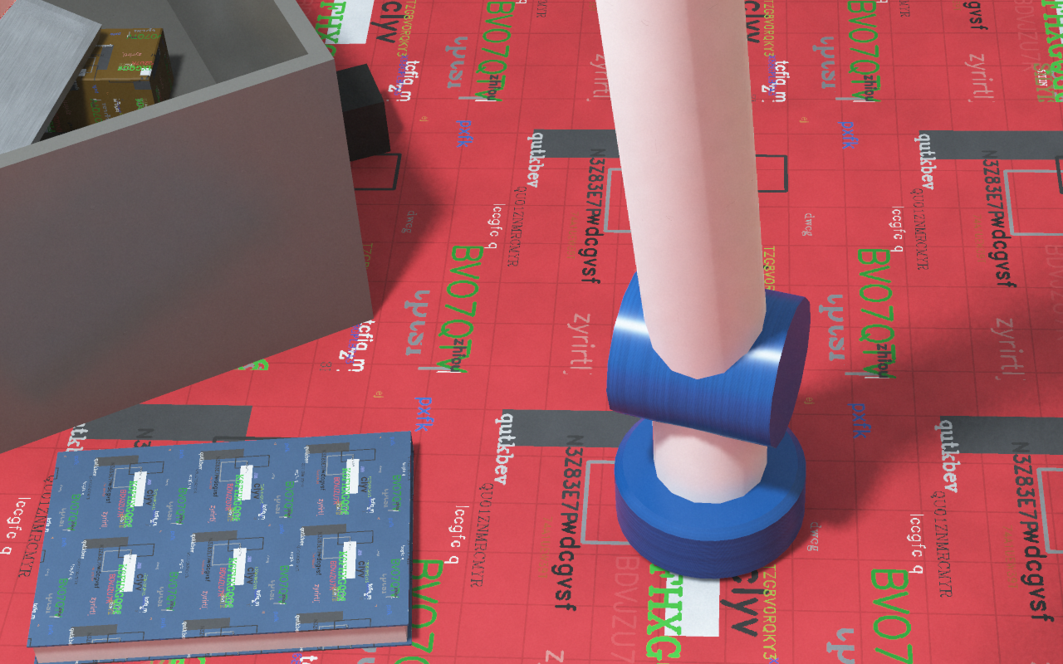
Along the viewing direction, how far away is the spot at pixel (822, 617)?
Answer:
approximately 1009 mm
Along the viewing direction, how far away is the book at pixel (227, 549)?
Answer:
approximately 1036 mm
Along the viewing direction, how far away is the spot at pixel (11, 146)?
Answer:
approximately 1199 mm
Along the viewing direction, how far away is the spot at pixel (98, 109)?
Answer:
approximately 1262 mm
